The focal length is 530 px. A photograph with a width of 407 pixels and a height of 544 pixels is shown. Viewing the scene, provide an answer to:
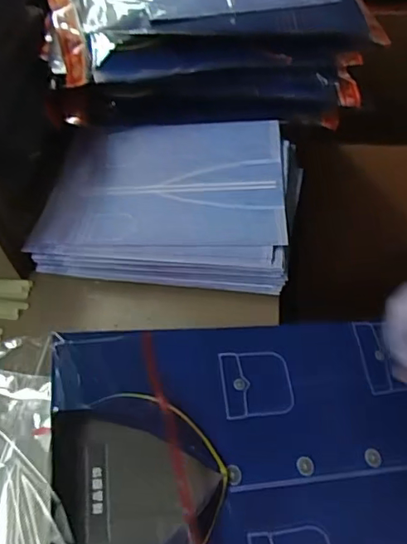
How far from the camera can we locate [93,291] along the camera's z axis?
0.62m

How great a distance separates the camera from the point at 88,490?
446mm

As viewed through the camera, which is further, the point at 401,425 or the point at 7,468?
the point at 401,425

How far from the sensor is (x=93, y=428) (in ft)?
1.54

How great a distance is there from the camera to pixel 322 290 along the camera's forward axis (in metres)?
1.20

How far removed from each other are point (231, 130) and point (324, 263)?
1.829 feet

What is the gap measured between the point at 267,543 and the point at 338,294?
2.664ft

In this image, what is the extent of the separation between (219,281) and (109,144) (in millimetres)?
278

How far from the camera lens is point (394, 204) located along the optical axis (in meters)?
1.10

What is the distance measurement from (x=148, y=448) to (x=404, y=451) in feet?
0.81

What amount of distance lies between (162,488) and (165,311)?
0.20m

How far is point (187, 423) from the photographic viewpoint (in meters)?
0.49

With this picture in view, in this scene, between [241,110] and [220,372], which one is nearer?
[220,372]

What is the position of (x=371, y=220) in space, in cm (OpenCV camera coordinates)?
(36.3, -11.1, 112.3)

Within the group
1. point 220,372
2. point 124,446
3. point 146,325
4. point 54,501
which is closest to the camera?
point 54,501

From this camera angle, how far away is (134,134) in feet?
2.39

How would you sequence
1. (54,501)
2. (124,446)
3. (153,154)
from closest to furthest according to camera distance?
(54,501), (124,446), (153,154)

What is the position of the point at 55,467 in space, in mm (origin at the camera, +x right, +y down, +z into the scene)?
(-121, 160, 450)

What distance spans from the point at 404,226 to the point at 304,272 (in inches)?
9.36

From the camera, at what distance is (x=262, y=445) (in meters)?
0.49

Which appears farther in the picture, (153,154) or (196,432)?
(153,154)

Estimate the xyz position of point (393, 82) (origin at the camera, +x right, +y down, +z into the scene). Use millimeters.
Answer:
(406, -404, 1096)

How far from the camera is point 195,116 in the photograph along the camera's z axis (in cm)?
75.2
